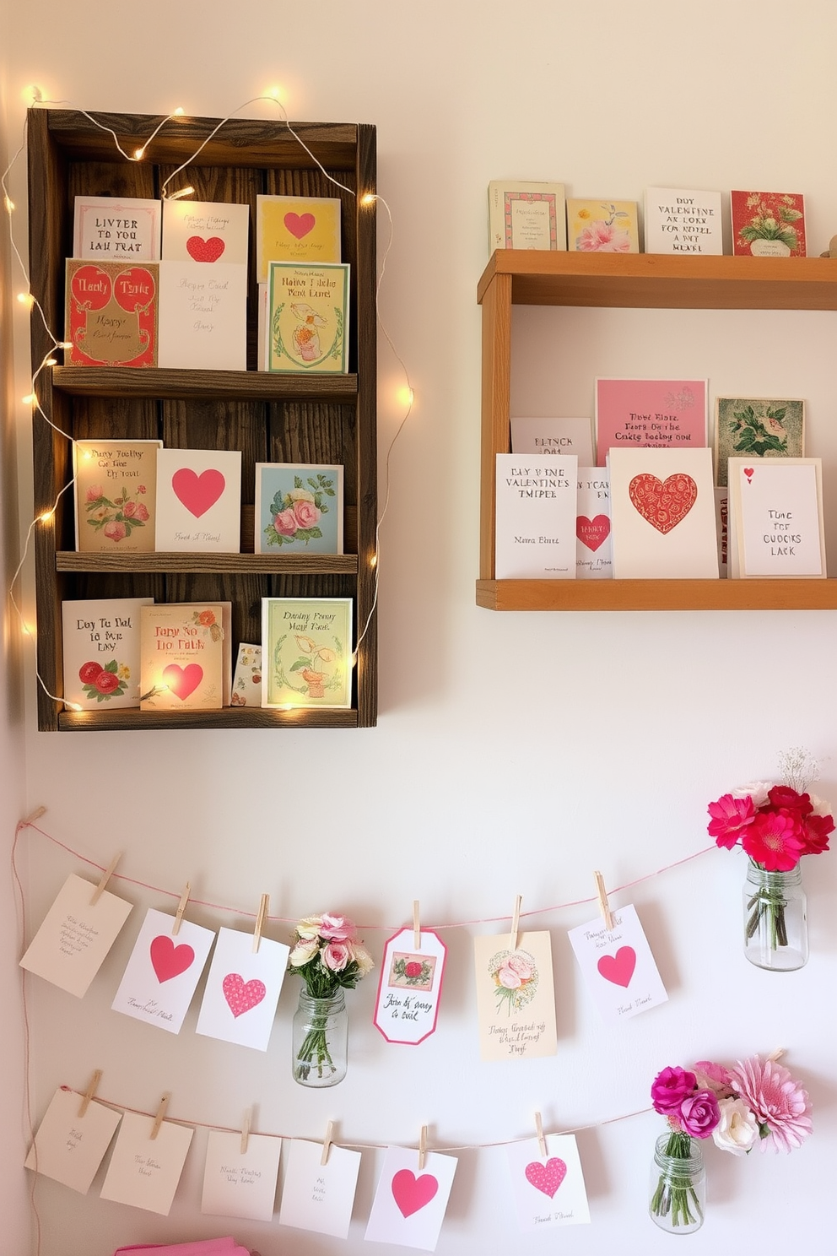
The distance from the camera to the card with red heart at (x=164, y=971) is 1.48 m.
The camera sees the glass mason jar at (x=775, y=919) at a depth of 1.51 m.
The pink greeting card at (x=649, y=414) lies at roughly 1.51 m from the camera.
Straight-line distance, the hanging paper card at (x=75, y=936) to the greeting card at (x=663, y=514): 0.84 m.
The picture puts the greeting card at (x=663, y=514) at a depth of 1.45 m.
